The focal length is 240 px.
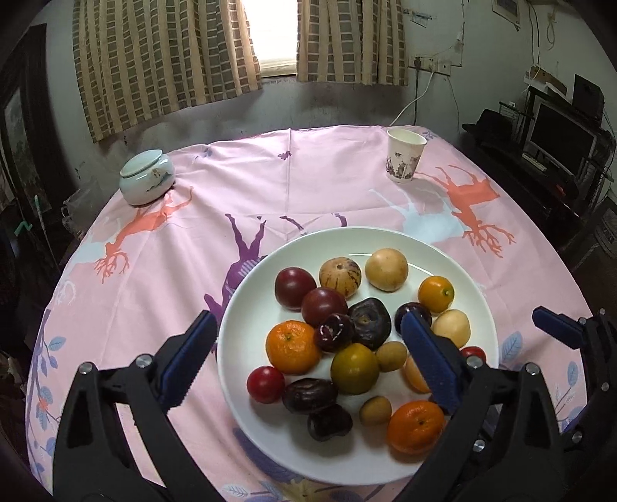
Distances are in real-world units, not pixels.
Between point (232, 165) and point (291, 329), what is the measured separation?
0.41 meters

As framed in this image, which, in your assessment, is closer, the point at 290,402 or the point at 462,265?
the point at 290,402

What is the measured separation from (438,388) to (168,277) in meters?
0.31

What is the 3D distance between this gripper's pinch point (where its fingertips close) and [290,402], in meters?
0.07

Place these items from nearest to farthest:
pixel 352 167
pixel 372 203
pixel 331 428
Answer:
pixel 331 428 → pixel 372 203 → pixel 352 167

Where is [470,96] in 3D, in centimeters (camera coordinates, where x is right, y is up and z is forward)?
(87.4, 80.2, 86.4)

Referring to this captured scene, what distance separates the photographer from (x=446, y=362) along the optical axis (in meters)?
0.07

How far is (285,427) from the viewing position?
0.15 metres

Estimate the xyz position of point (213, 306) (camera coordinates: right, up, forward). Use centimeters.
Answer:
(-10.3, -6.6, 23.7)

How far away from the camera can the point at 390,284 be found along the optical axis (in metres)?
0.23

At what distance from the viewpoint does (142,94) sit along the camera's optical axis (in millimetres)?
717

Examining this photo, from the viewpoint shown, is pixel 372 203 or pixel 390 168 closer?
pixel 372 203

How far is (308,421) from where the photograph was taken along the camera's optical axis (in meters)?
0.14

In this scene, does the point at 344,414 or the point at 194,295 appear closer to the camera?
the point at 344,414

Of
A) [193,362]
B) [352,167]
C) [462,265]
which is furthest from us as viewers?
[352,167]

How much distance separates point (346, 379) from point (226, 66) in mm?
1007

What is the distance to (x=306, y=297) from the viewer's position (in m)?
0.20

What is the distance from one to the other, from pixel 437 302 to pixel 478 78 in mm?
1378

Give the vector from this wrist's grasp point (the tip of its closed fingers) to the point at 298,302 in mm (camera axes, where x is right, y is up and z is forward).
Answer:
(-9, -17, 78)

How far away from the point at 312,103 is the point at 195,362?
1.09 meters

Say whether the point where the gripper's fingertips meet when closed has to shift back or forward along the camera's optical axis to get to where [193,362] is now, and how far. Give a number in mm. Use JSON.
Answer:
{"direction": "back", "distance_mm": 48}

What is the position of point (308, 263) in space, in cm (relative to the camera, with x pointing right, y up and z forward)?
(0.0, -1.9, 25.6)

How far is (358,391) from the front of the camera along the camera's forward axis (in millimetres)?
153

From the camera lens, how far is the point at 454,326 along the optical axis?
0.559 feet

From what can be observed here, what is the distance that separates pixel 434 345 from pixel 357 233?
0.637 ft

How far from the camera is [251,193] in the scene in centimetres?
39.9

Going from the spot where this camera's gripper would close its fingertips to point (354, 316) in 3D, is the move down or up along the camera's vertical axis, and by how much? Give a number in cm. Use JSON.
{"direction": "down", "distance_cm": 2.8}
